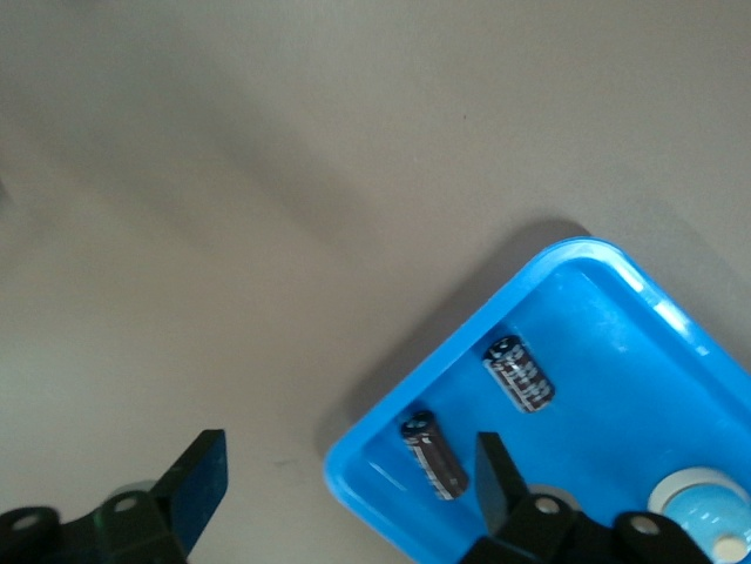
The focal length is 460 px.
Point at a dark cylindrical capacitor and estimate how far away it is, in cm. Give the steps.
Position in the image: (424, 437)
Edges: (412, 416), (456, 496)
Span in the image = √((456 - 412)² + (496 - 416)²) = 91 px
Physical span ≈ 6.6 cm
Distance = focal length · physical span / span in the image = 460 · 6.6 / 91 = 33.4 cm
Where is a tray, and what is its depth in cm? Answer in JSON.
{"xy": [650, 404], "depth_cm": 32.3}
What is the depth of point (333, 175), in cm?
30.2
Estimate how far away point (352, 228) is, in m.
0.312
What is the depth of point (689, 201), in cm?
28.4
